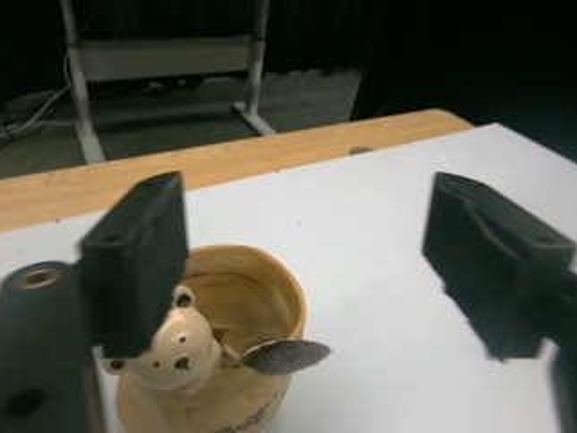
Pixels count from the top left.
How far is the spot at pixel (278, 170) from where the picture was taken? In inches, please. Somewhere near 15.7 inches.
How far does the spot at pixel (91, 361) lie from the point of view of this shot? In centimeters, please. It's 5.3 centimeters away.
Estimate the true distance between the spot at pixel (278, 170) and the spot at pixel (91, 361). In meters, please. It's about 0.352 meters.
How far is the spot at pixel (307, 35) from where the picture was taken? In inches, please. The spot at pixel (307, 35) sits about 90.8 inches away.
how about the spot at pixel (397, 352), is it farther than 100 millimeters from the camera yes
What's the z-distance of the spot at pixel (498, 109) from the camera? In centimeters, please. 106.1 centimeters or so.
